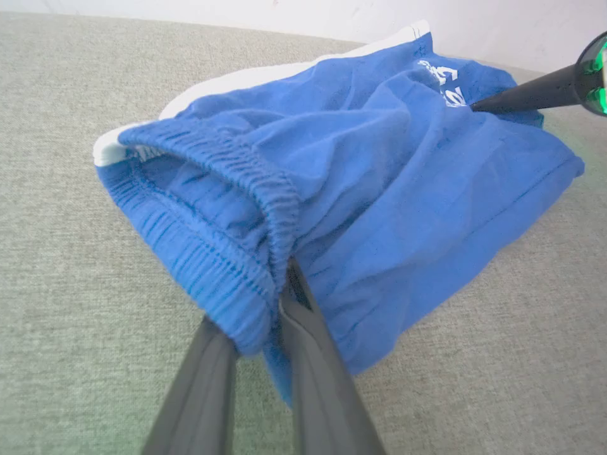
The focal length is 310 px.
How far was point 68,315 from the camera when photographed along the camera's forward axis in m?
0.10

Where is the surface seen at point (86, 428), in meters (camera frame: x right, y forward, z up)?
(-0.069, 0.087, -0.064)

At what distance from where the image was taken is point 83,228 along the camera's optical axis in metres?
0.12

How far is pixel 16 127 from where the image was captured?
0.14m

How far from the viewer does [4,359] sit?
0.294 ft

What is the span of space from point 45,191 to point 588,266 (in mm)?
295

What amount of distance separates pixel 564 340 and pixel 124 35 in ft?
1.14

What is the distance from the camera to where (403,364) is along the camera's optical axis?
0.420ft

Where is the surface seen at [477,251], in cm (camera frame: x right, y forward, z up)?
(8.9, 16.8, -1.2)

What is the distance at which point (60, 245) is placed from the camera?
0.12 meters

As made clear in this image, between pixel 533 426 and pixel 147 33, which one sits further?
pixel 147 33

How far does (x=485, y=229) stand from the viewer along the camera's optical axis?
0.17 meters

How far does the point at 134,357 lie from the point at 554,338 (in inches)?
7.47

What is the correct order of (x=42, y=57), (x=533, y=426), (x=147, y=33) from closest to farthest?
1. (x=533, y=426)
2. (x=42, y=57)
3. (x=147, y=33)

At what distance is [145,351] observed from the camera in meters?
0.10

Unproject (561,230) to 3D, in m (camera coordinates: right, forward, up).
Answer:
(0.161, 0.204, -0.002)

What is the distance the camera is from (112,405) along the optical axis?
0.09 metres

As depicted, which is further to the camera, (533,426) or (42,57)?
(42,57)

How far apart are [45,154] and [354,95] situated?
17.4 centimetres

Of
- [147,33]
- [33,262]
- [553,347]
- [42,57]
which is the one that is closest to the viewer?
[33,262]

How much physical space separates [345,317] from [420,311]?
4.2cm

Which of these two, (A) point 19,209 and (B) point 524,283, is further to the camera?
(B) point 524,283

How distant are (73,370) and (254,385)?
62 millimetres
